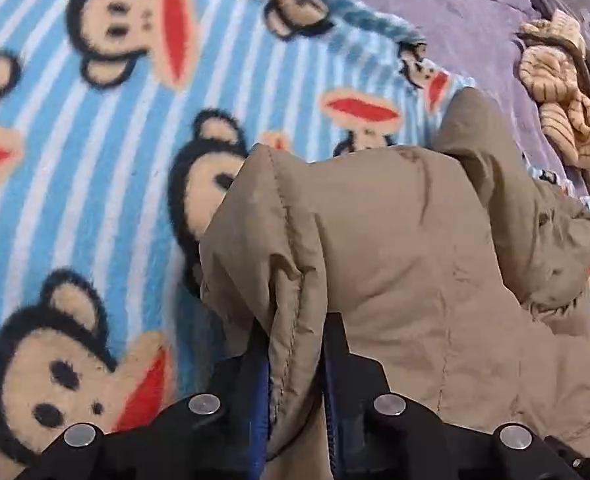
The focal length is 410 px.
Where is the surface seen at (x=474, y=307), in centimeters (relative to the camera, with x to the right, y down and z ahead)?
(8.5, 3.3, 17.8)

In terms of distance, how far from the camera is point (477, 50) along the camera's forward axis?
1.595 feet

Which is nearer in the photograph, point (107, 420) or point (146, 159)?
point (107, 420)

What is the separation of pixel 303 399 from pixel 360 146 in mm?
171

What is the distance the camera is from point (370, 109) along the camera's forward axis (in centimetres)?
25.2

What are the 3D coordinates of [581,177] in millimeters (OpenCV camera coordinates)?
(468, -97, 537)

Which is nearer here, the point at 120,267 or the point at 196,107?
the point at 120,267

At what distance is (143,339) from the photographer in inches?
5.40

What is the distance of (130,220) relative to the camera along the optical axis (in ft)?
0.48

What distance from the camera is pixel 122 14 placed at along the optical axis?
16.5 centimetres

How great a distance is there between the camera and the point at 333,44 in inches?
9.49

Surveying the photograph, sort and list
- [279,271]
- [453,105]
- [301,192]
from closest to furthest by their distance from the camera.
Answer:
[279,271]
[301,192]
[453,105]

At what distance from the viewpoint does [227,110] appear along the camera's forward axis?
18.8cm

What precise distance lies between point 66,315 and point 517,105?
59.4 cm

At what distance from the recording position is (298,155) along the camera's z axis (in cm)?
20.8

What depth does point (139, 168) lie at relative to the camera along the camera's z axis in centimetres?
15.5

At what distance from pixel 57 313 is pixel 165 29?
0.470ft

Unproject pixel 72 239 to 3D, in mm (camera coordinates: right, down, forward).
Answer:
(-79, 1, 129)

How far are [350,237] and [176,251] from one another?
68 millimetres

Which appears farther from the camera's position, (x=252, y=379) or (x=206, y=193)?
(x=206, y=193)

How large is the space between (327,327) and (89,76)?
141mm

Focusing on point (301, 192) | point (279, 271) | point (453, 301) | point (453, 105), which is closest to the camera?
point (279, 271)

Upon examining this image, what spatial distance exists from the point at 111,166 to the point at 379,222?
109 mm
